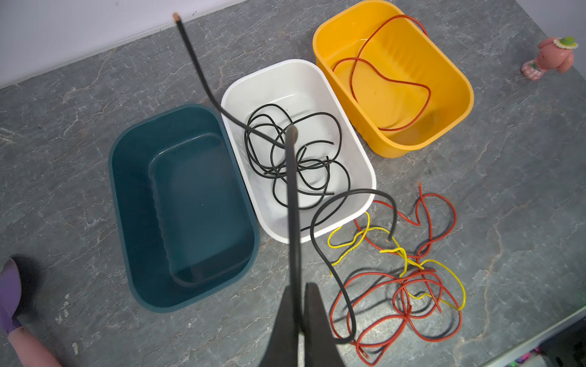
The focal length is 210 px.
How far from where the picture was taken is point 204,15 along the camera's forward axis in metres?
0.43

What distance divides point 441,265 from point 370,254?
10.4cm

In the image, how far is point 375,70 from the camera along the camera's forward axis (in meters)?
0.38

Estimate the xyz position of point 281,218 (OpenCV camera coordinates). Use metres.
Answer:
(-0.023, 0.055, 0.322)

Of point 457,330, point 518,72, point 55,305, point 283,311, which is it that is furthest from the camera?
point 518,72

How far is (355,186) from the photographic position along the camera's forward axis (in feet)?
1.04

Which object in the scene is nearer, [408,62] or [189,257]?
[189,257]

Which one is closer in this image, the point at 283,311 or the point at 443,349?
the point at 283,311

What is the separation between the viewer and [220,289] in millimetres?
242

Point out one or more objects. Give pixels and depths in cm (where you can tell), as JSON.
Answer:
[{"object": "empty teal bin", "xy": [184, 206], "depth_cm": 33.1}, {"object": "yellow bin", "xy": [456, 79], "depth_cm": 31.4}, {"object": "black cable", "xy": [293, 206]}, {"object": "white bin", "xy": [365, 165], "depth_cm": 28.2}]

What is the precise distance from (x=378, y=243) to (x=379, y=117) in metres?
0.20

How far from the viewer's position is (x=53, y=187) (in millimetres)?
349

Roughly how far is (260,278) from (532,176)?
0.46 meters

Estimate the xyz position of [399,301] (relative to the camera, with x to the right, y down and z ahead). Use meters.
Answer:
(0.148, 0.162, 0.296)

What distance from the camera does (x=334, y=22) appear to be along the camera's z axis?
343mm

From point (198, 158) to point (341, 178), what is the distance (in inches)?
9.48

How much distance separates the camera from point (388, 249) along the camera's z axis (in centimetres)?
31.3

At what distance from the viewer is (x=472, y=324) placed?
0.941 feet
